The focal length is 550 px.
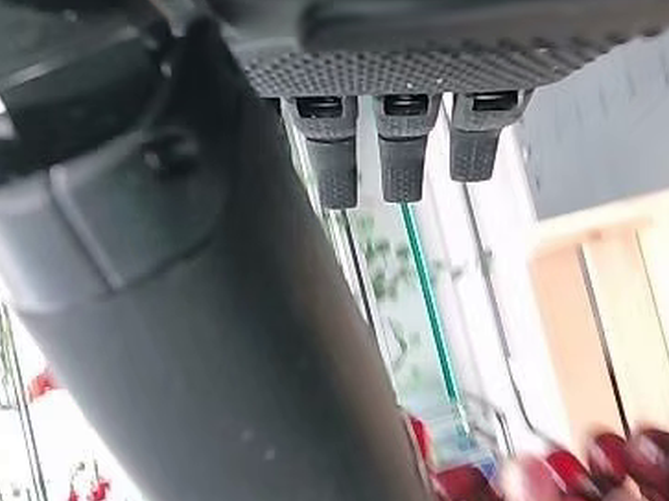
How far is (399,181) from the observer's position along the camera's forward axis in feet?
0.65

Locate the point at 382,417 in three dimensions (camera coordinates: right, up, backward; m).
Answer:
(0.007, -0.024, -0.080)

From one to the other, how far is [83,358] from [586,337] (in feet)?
1.83

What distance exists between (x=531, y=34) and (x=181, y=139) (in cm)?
3.8

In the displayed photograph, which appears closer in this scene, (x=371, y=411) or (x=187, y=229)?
(x=187, y=229)

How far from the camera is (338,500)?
3.05 inches

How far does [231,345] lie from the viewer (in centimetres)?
6.2

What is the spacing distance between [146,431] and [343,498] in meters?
0.03

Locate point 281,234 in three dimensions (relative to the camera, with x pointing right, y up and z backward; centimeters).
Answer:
(-0.6, 0.2, -6.4)

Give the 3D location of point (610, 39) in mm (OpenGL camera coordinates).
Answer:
(31, 23, -62)

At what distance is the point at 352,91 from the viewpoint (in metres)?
0.11

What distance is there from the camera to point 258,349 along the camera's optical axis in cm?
6.4

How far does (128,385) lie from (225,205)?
23 millimetres

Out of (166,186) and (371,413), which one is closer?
(166,186)

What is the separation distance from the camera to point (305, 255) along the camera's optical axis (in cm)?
6.8

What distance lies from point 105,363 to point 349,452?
0.04 m

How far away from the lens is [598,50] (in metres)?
0.07

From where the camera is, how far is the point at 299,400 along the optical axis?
0.07 m

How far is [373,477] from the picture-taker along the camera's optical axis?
0.08 metres
